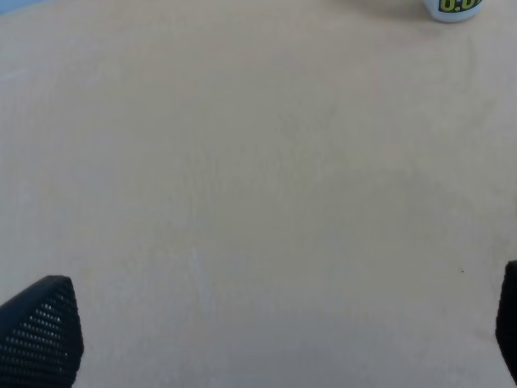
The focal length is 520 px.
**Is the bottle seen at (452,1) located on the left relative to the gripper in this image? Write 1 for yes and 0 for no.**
0

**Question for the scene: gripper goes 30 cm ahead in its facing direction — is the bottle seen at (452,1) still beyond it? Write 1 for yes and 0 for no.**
1

